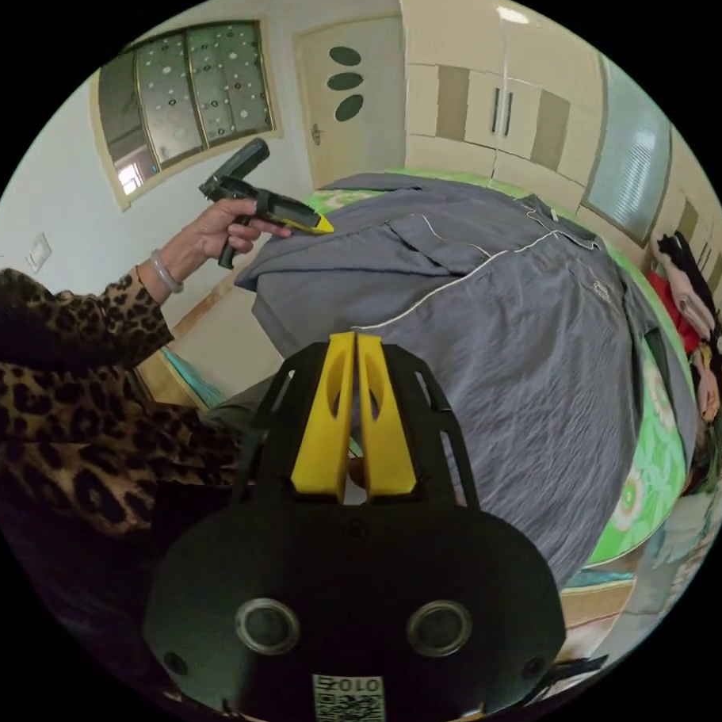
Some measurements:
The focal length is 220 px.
- So how far away from us is pixel (x=452, y=193) in this picture? Tell me briefly.
- About 530 mm.
- how far is pixel (x=448, y=348) from pixel (x=507, y=496) in real life
Tell me briefly.
- roughly 177 mm
- Tell me if pixel (x=219, y=478) is farther away than pixel (x=187, y=400).
- Nope.
- Please determine whether pixel (x=546, y=292) is closer to the camera than pixel (x=507, y=496).
- Nope.
- Does pixel (x=448, y=348) fall at a range of less than 410 mm from the camera?
- Yep.
- For this image, determine the depth of pixel (x=441, y=345). Tell me briefly.
- Depth: 256 mm.
